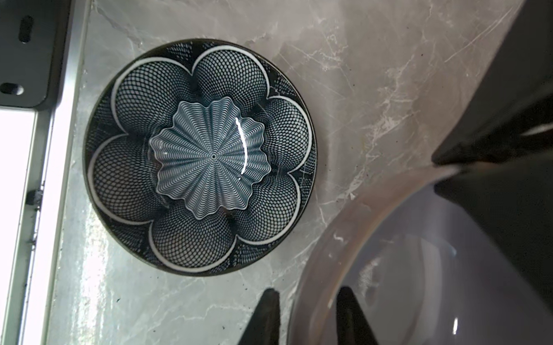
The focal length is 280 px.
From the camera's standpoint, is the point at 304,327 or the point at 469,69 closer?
the point at 304,327

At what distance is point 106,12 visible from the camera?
19.5 cm

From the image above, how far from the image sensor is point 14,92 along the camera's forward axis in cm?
18.4

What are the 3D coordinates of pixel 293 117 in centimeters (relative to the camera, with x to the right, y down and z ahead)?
(1.1, -3.2, 16.8)

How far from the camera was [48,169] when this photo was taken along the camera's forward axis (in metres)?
0.19

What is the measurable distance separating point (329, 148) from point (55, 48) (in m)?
0.19

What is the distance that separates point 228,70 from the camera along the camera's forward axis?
6.56 inches

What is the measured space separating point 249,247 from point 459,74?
25.4 cm

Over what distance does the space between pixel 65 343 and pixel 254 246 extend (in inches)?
5.13

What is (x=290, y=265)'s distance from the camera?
220mm

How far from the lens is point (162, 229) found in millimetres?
165

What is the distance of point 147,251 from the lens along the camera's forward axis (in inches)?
5.81

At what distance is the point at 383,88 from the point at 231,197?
0.521ft

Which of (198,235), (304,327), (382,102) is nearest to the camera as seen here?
(304,327)

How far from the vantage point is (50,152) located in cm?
19.1

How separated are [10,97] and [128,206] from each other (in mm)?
101

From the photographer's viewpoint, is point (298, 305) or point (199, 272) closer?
point (298, 305)

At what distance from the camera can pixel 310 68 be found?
0.731 feet

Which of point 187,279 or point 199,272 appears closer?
point 199,272

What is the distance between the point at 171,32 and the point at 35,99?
0.09m

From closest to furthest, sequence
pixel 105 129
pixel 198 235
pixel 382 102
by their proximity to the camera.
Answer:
pixel 105 129
pixel 198 235
pixel 382 102

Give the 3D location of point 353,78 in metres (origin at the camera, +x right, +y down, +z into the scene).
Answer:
(0.068, -0.077, 0.230)

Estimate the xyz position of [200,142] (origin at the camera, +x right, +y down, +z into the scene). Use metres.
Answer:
(-0.049, -0.019, 0.191)
